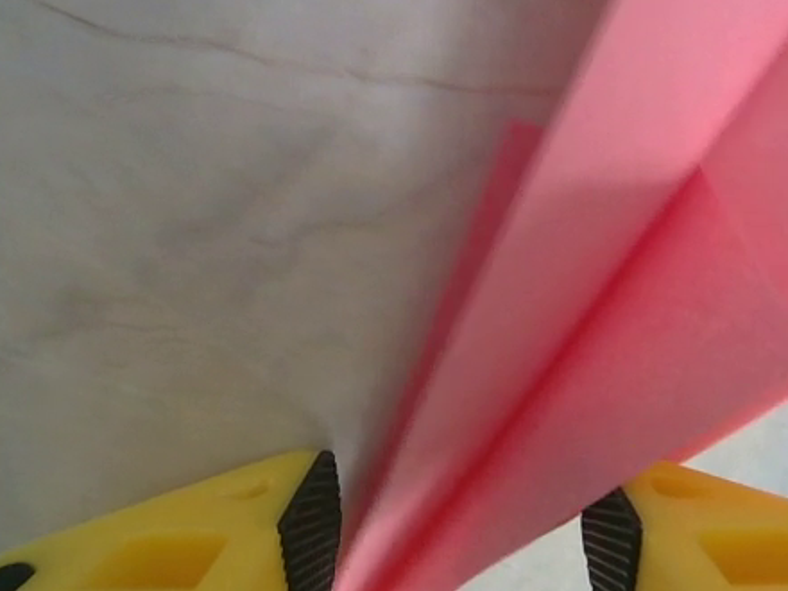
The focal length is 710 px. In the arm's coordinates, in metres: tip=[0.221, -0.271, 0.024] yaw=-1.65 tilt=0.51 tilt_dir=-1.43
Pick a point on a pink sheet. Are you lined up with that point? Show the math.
Pink sheet: at (554, 360)
Spot straight below the gripper: (437, 459)
Error right in the image ~ 0.018 m
Error up in the image ~ 0.010 m
Image right, in the arm's axes = (cos(yaw), sin(yaw)) = (cos(-1.65), sin(-1.65)) = (-0.079, -0.997)
Image up, in the arm's axes = (-sin(yaw), cos(yaw)) = (0.997, -0.079)
Move = error right * image right + error up * image up = 0.018 * (-0.079, -0.997) + 0.010 * (0.997, -0.079) = (0.009, -0.019) m
Goal = tip + move = (0.221, -0.271) + (0.009, -0.019) = (0.230, -0.290) m
Distance to move = sqrt(0.009**2 + (-0.019)**2) = 0.021 m
Lined up (within 0.02 m)? 0.021 >= 0.02, so no
